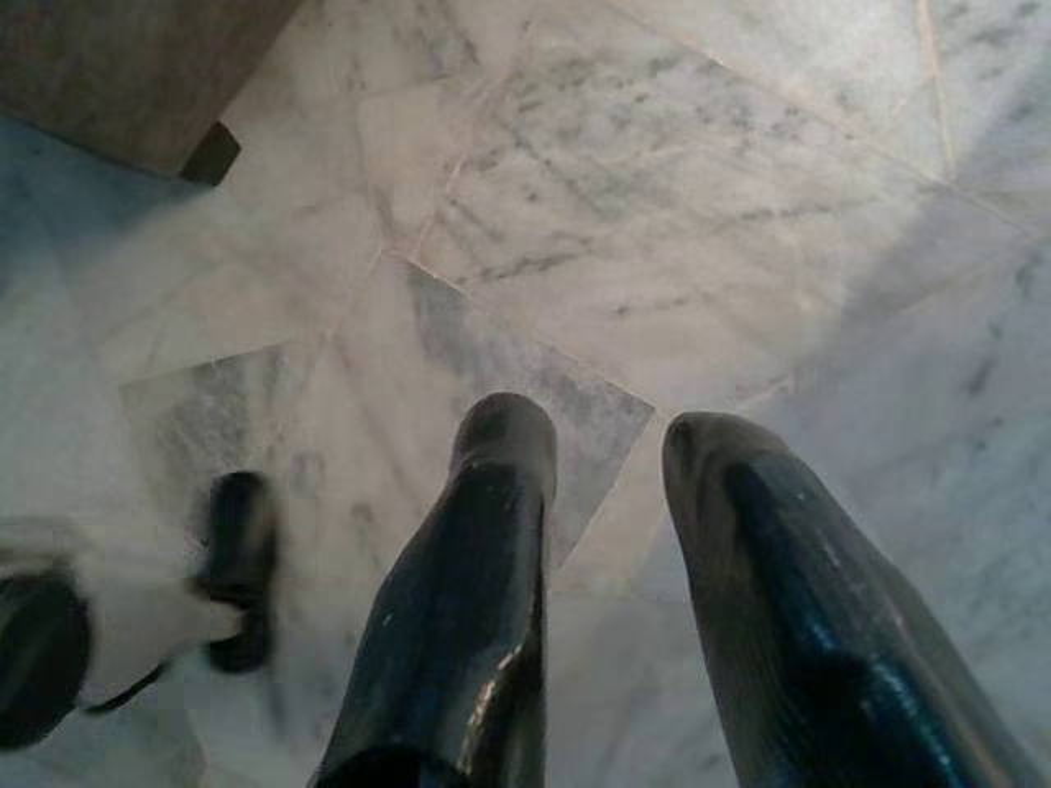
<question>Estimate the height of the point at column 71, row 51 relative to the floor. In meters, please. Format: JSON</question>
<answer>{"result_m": 0.277}</answer>
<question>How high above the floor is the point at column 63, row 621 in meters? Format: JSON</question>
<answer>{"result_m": 0.314}</answer>
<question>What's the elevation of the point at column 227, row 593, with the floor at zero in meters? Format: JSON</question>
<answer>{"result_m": 0.071}</answer>
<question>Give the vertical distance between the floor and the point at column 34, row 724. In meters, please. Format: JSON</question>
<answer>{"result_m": 0.329}</answer>
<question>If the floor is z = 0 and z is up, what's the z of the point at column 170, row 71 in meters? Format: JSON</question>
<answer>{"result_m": 0.190}</answer>
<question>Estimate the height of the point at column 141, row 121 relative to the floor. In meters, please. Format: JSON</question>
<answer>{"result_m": 0.186}</answer>
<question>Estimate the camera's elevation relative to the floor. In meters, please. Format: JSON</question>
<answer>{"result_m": 0.646}</answer>
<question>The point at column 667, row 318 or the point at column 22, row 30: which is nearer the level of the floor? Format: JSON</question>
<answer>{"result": "point at column 667, row 318"}</answer>
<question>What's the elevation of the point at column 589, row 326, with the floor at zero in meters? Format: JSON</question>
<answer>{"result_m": 0.000}</answer>
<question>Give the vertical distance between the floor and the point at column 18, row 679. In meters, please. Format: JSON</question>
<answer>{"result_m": 0.343}</answer>
